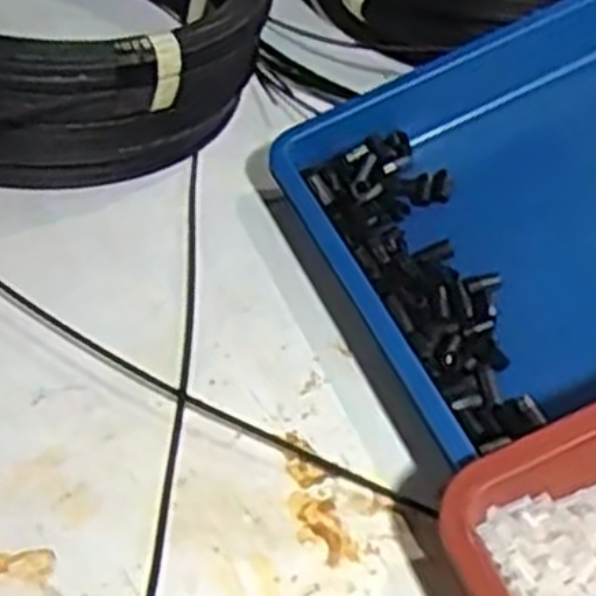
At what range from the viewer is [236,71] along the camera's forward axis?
1.792 ft

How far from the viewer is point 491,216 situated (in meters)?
0.520

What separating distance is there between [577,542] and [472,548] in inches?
1.92

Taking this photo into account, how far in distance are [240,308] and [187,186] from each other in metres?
0.094

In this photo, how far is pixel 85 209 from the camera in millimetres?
522

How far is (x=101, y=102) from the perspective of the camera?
19.41 inches

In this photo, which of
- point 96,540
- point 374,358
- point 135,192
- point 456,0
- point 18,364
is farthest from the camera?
point 456,0

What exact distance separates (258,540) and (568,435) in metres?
0.125

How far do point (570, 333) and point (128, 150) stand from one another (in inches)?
9.37

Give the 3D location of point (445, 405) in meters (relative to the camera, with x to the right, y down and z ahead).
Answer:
(0.065, 0.047, 0.455)

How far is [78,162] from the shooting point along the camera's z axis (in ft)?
1.700

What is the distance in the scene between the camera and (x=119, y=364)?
446 mm

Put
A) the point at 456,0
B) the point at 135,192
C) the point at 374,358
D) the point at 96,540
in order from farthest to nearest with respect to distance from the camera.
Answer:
the point at 456,0, the point at 135,192, the point at 374,358, the point at 96,540

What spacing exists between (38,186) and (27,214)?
1.9 cm

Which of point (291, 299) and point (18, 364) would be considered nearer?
point (18, 364)

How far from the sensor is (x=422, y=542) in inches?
16.50

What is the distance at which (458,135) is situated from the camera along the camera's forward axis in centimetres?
56.8

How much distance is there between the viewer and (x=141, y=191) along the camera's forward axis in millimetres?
539

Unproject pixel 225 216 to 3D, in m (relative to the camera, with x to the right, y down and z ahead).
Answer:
(-0.039, -0.044, 0.539)

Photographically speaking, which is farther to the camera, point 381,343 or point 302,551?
point 381,343

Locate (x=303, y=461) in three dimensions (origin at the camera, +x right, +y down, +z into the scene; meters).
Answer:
(0.002, 0.069, 0.433)

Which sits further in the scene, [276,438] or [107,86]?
[107,86]

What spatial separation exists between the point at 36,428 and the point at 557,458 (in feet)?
0.682
